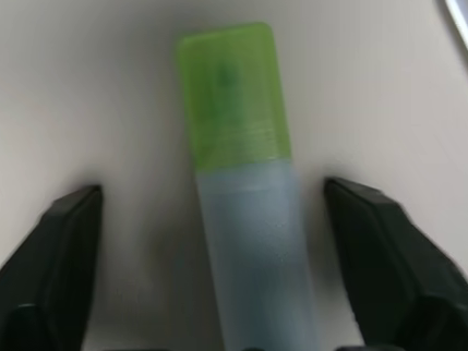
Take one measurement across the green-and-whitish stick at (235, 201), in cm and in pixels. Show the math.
Actual span ≈ 2.6 cm
Endpoints: (200, 207), (299, 191)
Span in pixels = √((299 − 200)² + (207 − 191)²) = 100 px
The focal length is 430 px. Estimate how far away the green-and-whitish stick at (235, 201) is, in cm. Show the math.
Distance = focal length × actual span / span in pixels = 430 × 2.6 / 100 = 11.2 cm
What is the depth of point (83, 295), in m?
0.102
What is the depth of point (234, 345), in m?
0.113
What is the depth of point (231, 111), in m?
0.108
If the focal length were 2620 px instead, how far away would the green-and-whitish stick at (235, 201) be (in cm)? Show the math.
Distance = focal length × actual span / span in pixels = 2620 × 2.6 / 100 = 68.1 cm
